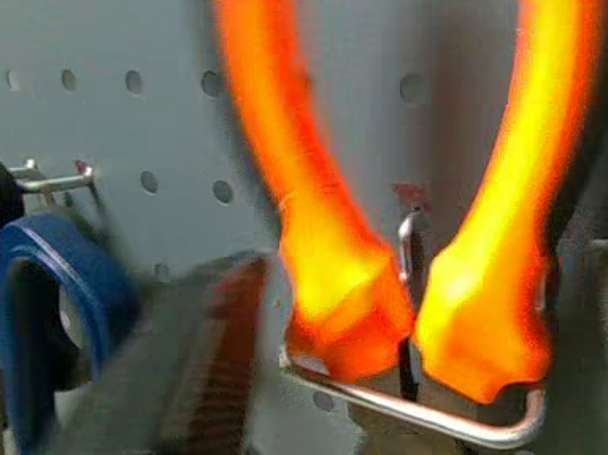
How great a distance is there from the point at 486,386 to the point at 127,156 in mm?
109

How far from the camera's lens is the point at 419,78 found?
11.3 centimetres

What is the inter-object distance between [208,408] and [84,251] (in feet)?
0.25

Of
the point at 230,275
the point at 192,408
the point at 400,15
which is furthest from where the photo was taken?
the point at 400,15

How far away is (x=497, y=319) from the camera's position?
85 millimetres

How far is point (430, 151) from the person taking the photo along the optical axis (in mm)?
114

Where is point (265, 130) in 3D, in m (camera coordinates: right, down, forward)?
(-0.006, -0.015, 0.096)

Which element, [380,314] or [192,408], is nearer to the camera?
[192,408]

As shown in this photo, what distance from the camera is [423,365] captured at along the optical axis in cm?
9.6

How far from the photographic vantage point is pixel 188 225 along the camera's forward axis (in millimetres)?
157

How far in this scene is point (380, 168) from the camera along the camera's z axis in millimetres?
122

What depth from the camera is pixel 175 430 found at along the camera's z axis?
0.07 m

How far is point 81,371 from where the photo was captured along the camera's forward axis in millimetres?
163

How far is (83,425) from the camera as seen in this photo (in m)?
0.07

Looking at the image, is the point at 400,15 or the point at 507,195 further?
the point at 400,15

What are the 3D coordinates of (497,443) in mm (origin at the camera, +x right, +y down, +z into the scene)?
(30, 33, 93)

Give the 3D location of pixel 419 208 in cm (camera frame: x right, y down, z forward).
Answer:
(2.2, -0.4, 11.8)

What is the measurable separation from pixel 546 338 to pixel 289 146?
48 mm

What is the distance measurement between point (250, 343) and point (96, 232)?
10.1cm

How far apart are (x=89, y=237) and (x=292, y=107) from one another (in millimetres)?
102

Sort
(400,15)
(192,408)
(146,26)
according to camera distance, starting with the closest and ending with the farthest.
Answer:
(192,408) → (400,15) → (146,26)

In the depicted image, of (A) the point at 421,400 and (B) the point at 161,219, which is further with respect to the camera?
(B) the point at 161,219
